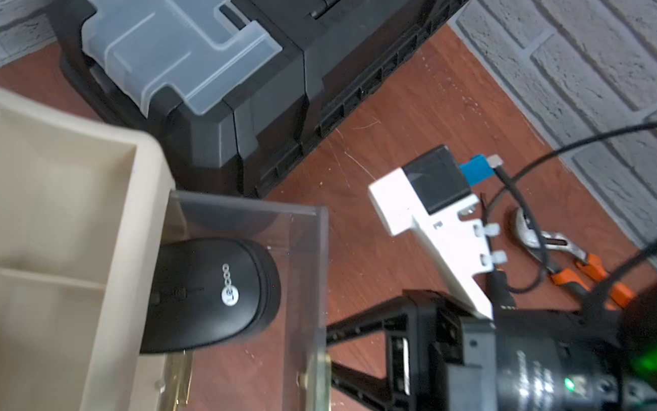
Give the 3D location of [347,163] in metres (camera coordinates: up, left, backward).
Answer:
(0.047, -0.020, -0.458)

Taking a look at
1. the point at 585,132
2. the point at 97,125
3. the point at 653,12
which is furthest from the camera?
the point at 585,132

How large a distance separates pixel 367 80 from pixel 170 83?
0.201m

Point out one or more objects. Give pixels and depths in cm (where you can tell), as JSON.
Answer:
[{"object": "open drawer", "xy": [313, 272]}, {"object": "organizer", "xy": [20, 224], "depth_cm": 11.5}]

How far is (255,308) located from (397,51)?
0.981 ft

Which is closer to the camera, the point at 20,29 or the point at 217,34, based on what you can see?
the point at 217,34

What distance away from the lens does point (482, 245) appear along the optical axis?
7.59 inches

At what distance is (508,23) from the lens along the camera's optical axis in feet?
1.922

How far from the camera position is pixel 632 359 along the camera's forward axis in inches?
7.16

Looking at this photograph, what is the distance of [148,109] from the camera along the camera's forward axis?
8.67 inches

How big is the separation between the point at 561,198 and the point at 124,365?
579 mm

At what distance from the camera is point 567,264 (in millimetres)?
505

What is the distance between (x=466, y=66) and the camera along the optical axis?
57.0cm

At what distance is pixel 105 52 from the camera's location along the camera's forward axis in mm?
219

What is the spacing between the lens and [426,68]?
1.803ft

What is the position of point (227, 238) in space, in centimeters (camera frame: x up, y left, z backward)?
(-1.8, 6.0, -19.1)

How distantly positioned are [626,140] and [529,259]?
7.85 inches

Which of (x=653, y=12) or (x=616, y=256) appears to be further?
(x=616, y=256)
